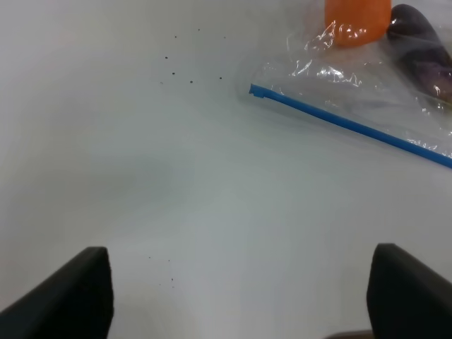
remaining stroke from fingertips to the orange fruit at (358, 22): 16 in
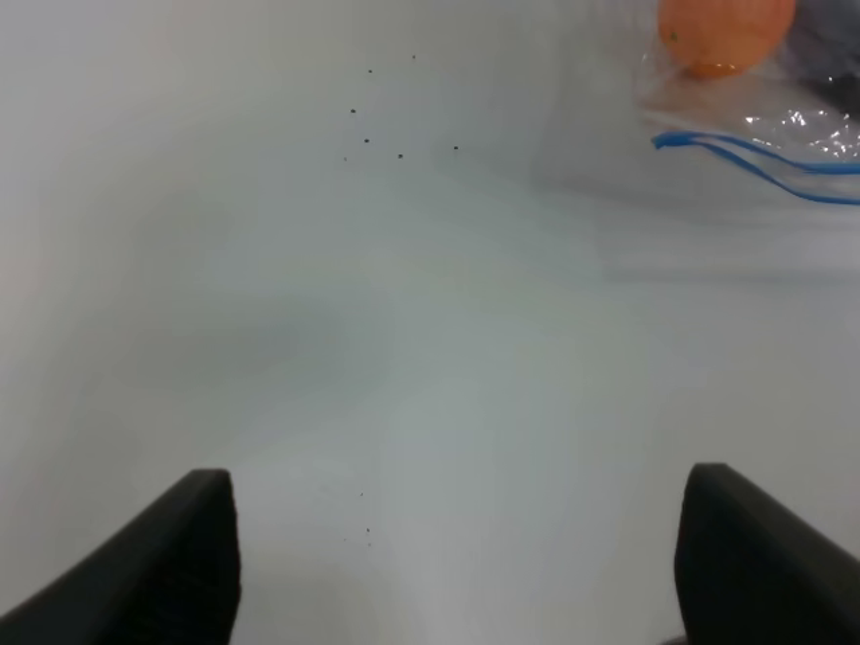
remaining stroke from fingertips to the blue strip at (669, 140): 15 in
